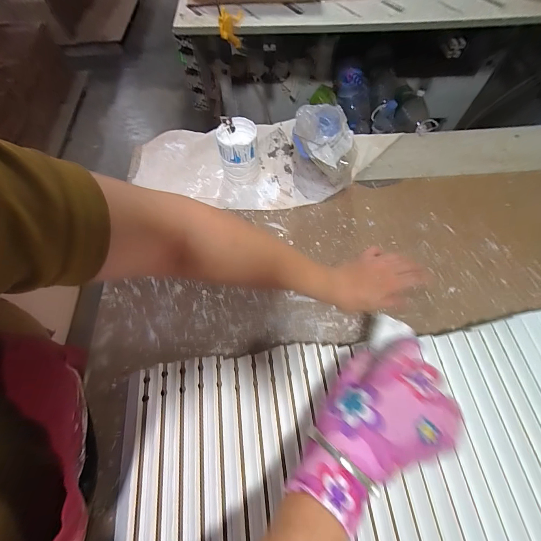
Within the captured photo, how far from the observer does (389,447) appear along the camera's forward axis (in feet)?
0.679

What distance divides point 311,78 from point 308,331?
1.300 m

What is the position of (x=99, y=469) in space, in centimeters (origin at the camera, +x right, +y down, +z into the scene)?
(-19.7, 23.0, 30.5)

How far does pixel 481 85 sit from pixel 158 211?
5.412 feet

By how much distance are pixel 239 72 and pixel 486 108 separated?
1033 mm

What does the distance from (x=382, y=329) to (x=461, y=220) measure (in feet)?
0.957

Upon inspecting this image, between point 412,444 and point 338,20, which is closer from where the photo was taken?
point 412,444

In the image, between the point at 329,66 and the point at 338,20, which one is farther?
the point at 329,66

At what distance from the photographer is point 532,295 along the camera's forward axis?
0.384 m

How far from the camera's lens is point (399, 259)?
1.232ft

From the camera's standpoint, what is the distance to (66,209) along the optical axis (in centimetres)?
15.8

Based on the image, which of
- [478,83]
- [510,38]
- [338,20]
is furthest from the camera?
[478,83]

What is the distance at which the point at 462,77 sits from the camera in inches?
47.26

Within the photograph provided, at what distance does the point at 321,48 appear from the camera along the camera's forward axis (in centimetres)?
111.5

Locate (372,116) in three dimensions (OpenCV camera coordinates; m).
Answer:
(0.432, -0.655, 1.121)

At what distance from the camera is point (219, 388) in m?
0.310

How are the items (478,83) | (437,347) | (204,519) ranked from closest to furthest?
(204,519)
(437,347)
(478,83)

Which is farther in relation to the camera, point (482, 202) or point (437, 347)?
point (482, 202)

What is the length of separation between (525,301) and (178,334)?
0.495m

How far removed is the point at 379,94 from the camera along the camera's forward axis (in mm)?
1117

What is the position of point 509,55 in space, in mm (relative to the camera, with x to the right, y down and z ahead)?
(972, -877, 1074)

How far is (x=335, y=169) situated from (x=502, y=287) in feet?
1.002

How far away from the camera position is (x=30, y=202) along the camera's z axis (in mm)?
147
